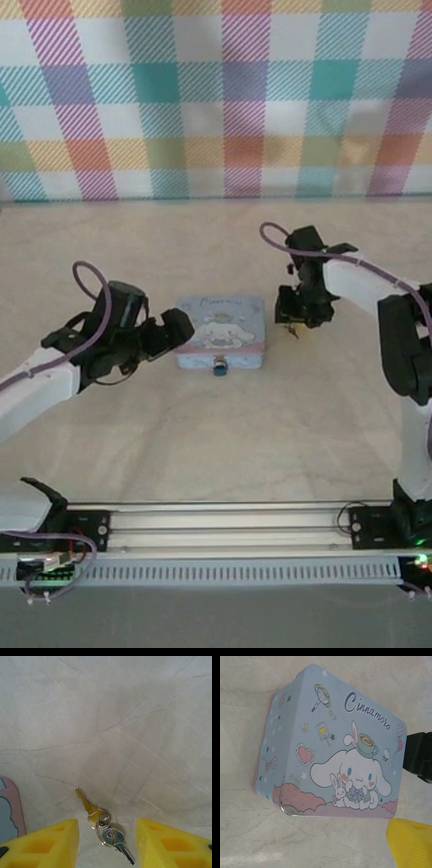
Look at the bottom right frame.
The tin at (334, 744) sits 9.0 cm from the gripper's fingertips.
